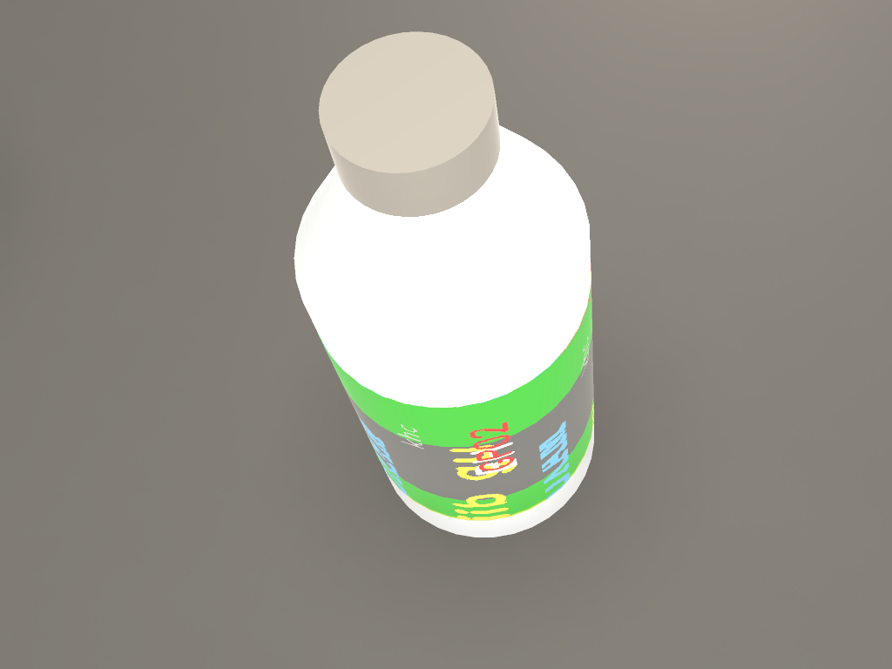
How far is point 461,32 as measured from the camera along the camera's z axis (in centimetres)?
39.1

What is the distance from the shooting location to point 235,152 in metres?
0.38

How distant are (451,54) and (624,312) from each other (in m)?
0.15

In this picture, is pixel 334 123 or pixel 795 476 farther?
pixel 795 476

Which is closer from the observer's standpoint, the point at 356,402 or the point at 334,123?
the point at 334,123

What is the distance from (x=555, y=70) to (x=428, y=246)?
0.20 metres

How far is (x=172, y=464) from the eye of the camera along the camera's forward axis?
1.080 feet

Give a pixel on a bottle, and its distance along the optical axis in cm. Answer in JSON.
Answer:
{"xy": [451, 287], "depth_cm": 20.6}

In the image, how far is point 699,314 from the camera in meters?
0.33

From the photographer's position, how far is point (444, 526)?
1.006ft

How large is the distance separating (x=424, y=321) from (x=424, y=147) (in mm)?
38

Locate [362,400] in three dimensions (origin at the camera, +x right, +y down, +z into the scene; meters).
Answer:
(-0.018, 0.014, 0.245)

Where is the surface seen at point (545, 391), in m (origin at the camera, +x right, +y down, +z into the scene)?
(0.021, 0.012, 0.239)

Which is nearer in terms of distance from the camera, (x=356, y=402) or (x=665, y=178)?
(x=356, y=402)

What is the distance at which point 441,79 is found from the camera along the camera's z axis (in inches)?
7.55

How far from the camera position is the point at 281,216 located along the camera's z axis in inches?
14.36

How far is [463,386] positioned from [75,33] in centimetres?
26.6

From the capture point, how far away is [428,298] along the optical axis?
0.21 meters
